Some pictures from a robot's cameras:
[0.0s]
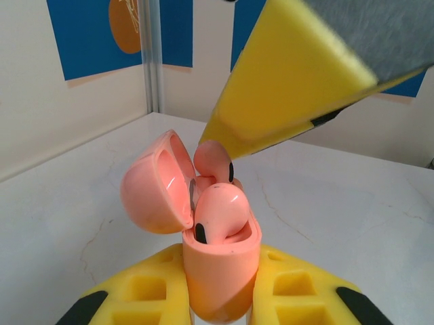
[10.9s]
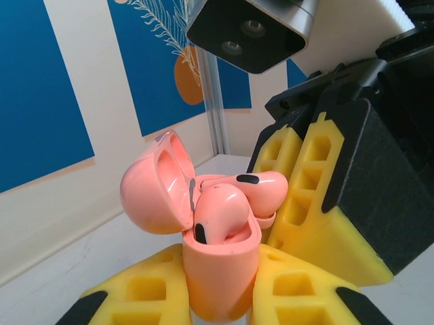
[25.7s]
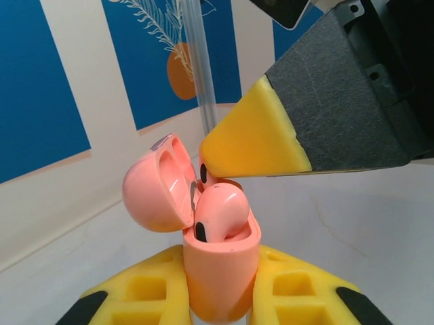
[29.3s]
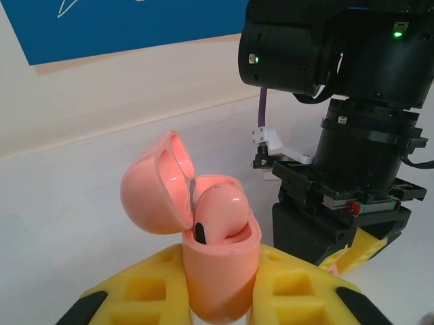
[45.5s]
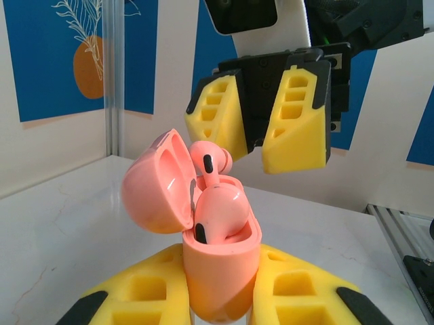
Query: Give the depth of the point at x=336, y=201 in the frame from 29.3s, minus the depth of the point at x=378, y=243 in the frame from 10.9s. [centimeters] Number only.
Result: 7.9
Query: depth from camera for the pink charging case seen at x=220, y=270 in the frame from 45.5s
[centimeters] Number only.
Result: 6.3
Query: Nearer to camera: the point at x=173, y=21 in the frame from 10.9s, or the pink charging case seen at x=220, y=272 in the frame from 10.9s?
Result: pink charging case seen at x=220, y=272 in the frame from 10.9s
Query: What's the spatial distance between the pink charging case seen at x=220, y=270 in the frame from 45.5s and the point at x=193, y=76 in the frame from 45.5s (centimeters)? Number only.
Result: 68.8
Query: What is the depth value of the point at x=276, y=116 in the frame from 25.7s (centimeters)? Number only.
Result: 8.4
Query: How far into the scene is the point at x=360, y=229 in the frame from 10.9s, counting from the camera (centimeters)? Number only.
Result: 8.0
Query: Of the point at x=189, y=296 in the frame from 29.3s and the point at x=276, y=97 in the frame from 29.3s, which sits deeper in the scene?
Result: point at x=276, y=97 in the frame from 29.3s
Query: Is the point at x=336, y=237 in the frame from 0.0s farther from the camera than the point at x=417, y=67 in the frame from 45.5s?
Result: No.
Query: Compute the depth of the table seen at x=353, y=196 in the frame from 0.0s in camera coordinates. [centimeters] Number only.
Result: 44.4
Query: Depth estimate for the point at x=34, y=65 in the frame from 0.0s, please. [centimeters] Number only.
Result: 47.6
